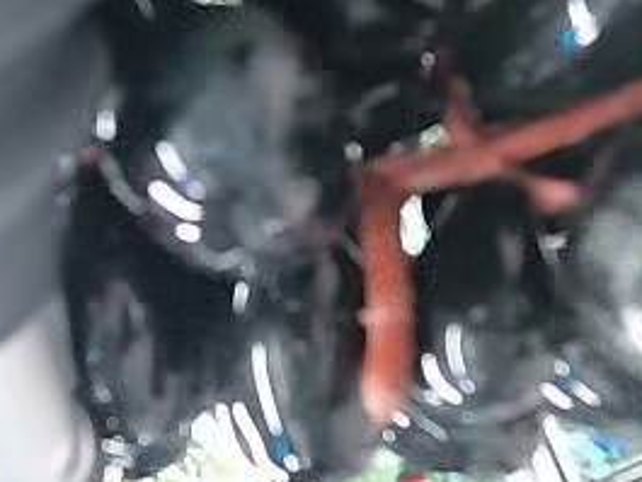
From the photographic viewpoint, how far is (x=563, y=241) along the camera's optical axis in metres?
0.08

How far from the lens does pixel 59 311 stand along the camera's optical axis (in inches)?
2.95

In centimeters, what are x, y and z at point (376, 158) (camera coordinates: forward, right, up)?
(8.5, 0.6, 0.9)

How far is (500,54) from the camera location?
82 mm

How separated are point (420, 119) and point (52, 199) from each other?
4.0 centimetres

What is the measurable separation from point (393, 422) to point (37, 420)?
0.130 ft

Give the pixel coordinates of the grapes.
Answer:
[398, 265]

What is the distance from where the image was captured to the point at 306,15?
8.1 cm

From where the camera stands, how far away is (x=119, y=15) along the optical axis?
76 mm

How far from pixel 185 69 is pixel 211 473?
82.4cm

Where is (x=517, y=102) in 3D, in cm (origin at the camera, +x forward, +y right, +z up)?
(8.3, 1.9, 1.3)

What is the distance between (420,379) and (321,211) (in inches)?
0.84

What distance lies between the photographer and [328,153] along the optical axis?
7.7 cm

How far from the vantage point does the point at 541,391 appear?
0.08 m

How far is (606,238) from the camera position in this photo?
7.4 centimetres
